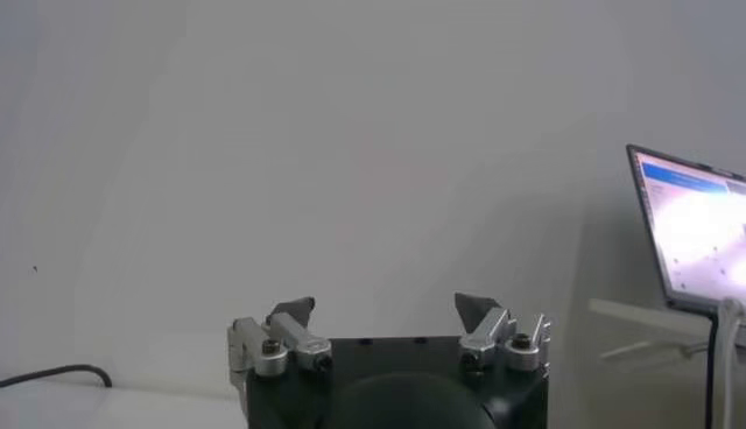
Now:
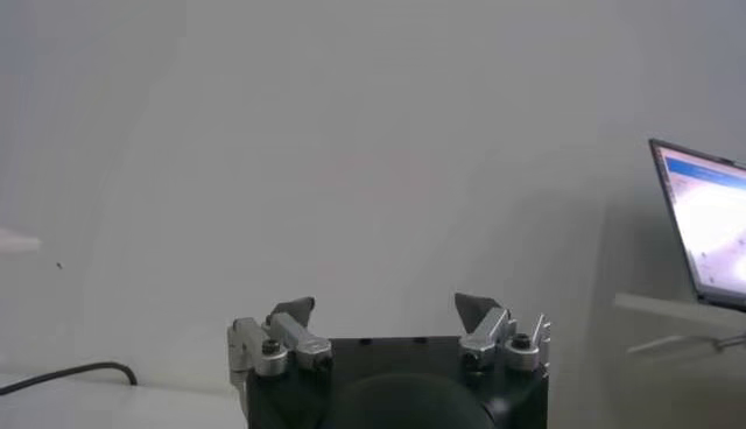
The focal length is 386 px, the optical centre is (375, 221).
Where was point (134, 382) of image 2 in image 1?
[109, 385]
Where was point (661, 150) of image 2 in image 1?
[638, 156]
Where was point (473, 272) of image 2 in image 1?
[450, 276]
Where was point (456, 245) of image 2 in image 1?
[433, 250]
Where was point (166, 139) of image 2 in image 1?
[143, 144]
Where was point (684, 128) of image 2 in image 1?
[664, 135]
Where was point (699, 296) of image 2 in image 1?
[670, 302]
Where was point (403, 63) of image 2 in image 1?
[382, 70]
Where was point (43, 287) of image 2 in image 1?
[19, 290]
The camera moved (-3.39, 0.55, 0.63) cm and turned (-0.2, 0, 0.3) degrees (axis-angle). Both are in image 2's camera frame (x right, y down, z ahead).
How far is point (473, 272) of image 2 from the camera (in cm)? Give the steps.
Same point in image 1: (450, 276)
Lens distortion: small
Corrected for the turn = (450, 276) rotated by (0.2, 0, -0.3) degrees = (450, 274)
Shift in x = 450 - 473 = -23 px
Pixels from centre = 450 - 375 = 75 px
Depth = (focal length · move right - pixels from centre · move ahead) / shift = (386 · (-3.39) - 75 · 0.63) / (-23) = (-1308.54 - 47.25) / (-23) = -1355.79 / (-23) = 58.9 cm
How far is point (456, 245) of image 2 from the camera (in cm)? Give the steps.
Same point in image 1: (433, 250)
Lens distortion: small
Corrected for the turn = (433, 250) rotated by (0.2, 0, -0.3) degrees = (433, 248)
Shift in x = 433 - 456 = -23 px
Pixels from centre = 433 - 375 = 58 px
Depth = (focal length · move right - pixels from centre · move ahead) / shift = (386 · (-3.39) - 58 · 0.63) / (-23) = (-1308.54 - 36.54) / (-23) = -1345.08 / (-23) = 58.5 cm
